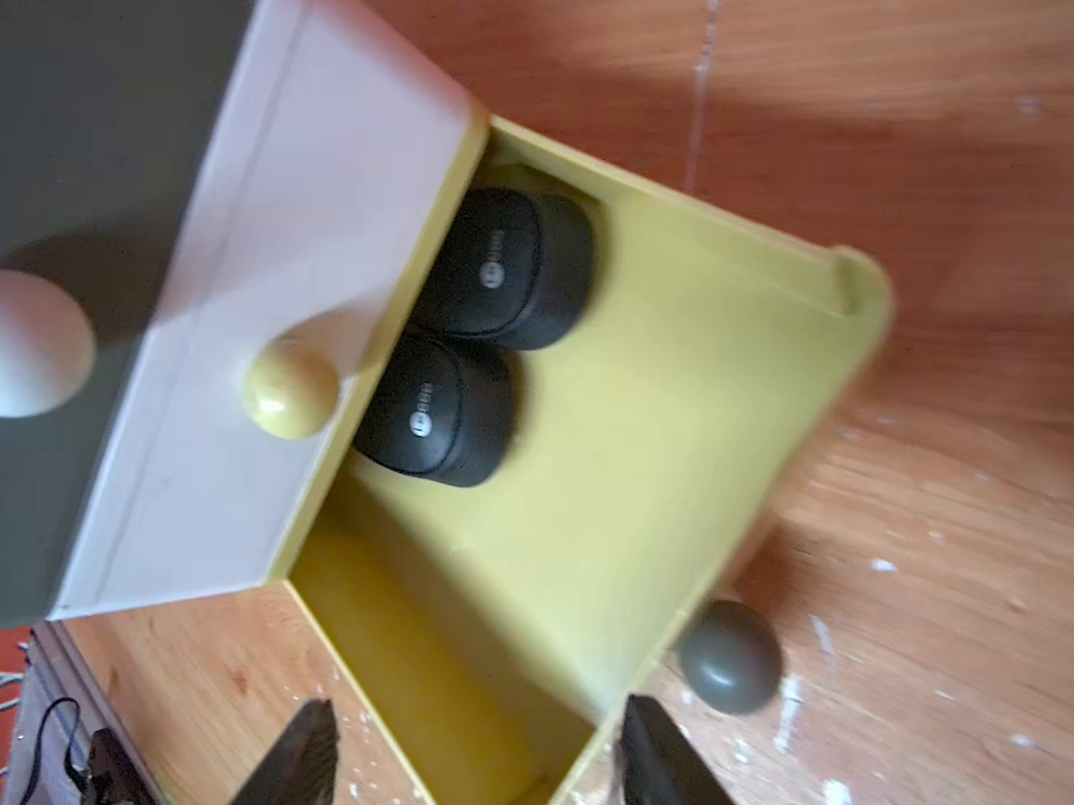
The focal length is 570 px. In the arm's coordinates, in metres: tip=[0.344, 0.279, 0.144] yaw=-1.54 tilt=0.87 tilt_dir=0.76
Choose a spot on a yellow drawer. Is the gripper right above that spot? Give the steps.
Yellow drawer: pixel (653, 438)
Spot straight below the gripper: (680, 638)
Gap right in the image ≈ -0.018 m
Gap up in the image ≈ 0.058 m
Image right, in the arm's axes = (cos(yaw), sin(yaw)) = (cos(-1.54), sin(-1.54)) = (0.031, -1.000)
Image up, in the arm's axes = (-sin(yaw), cos(yaw)) = (1.000, 0.031)
Move = gap right × image right + gap up × image up = -0.018 × (0.031, -1.000) + 0.058 × (1.000, 0.031) = (0.057, 0.020) m
Target = tip + move = (0.344, 0.279) + (0.057, 0.020) = (0.401, 0.299) m
Distance to move = √(0.057² + 0.020²) = 0.060 m
Lined up (within 0.02 m)? 0.060 ≥ 0.02, so no
